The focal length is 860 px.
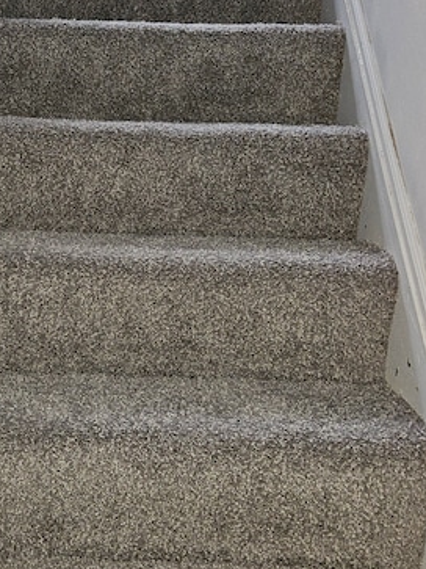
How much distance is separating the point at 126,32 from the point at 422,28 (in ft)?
1.92

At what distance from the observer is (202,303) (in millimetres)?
1334

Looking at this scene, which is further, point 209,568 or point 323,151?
point 323,151

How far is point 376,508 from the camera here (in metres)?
1.18

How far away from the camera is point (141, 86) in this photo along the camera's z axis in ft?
5.52

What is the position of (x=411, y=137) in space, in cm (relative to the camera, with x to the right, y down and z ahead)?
(31, -23, 139)

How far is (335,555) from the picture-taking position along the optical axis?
3.93ft

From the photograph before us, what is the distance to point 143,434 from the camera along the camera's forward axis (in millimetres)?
1144

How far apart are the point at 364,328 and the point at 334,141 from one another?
1.17 feet

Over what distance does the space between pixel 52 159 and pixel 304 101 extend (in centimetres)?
55

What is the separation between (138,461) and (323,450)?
24 centimetres

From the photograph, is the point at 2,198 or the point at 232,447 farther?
the point at 2,198

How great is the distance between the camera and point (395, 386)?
136 centimetres

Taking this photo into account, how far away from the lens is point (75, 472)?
1133 millimetres

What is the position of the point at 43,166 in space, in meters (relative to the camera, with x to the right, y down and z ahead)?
(-0.30, -0.21, 1.49)

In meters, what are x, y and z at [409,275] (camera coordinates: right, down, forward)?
(0.29, -0.02, 1.33)

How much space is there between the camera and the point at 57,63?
5.44 ft

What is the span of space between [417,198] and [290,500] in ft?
1.63

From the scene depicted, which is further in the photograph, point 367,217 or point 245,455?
point 367,217

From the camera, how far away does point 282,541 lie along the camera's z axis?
1.19 m

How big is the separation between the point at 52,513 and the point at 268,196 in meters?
0.68
